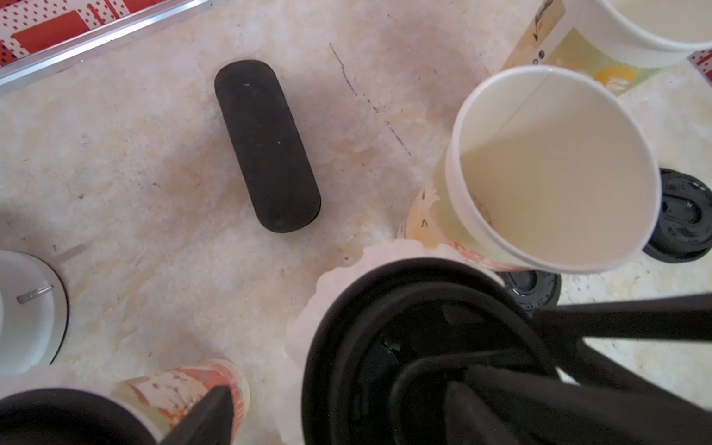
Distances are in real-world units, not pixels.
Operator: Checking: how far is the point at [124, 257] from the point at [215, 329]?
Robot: Approximately 10.3 cm
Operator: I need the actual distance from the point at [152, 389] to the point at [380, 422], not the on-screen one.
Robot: Approximately 11.1 cm
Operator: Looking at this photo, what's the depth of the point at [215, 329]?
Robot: Approximately 26.3 cm
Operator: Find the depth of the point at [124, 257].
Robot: Approximately 26.7 cm
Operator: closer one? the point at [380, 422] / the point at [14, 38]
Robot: The point at [380, 422]
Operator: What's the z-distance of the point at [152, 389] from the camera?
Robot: Approximately 13.6 cm
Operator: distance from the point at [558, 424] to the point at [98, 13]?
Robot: Approximately 50.0 cm
